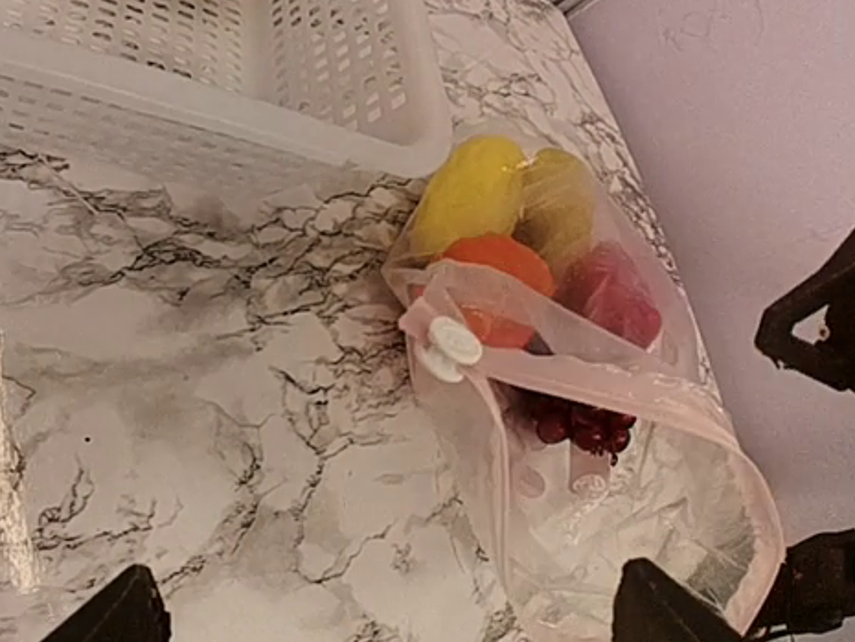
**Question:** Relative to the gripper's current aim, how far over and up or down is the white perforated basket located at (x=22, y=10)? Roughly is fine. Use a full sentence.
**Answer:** The lateral and vertical move bringing the gripper in line with the white perforated basket located at (x=22, y=10) is 18cm to the left and 10cm up.

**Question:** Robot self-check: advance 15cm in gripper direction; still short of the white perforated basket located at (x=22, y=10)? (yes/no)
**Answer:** Yes.

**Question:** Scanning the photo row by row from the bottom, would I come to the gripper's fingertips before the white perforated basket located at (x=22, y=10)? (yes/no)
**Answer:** Yes.

